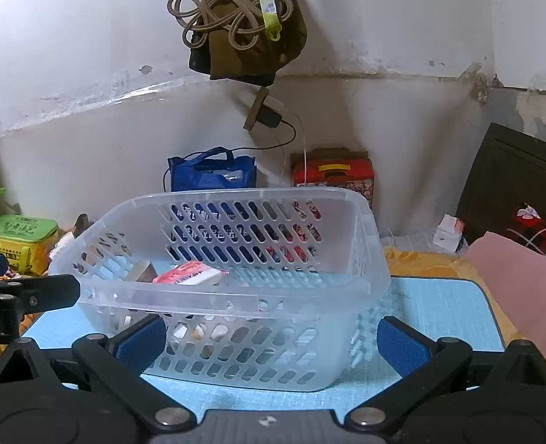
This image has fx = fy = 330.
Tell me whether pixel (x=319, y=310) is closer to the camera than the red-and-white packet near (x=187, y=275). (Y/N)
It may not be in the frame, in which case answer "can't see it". Y
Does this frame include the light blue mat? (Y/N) Y
